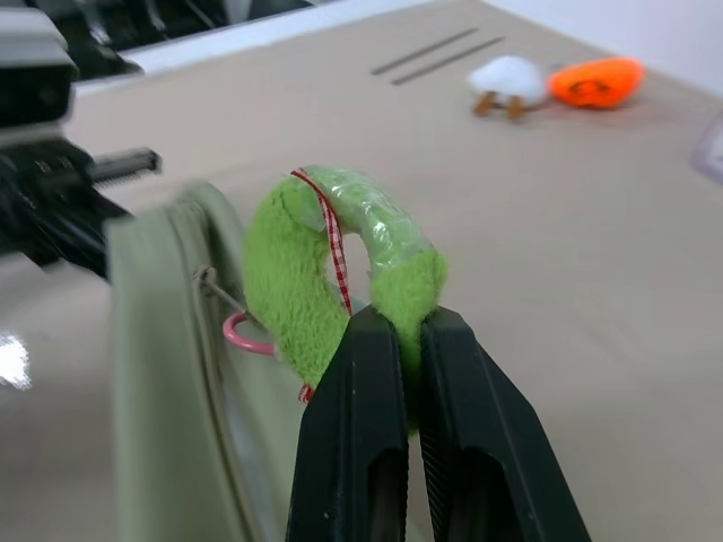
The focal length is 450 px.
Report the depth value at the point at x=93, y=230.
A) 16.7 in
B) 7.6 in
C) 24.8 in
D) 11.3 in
B
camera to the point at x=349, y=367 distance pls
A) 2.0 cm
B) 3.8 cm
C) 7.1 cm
C
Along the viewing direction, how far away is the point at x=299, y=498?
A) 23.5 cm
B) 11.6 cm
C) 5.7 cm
C
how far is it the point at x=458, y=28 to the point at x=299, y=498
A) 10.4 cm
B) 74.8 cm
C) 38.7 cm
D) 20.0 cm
B
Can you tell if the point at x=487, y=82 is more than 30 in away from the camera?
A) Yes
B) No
B
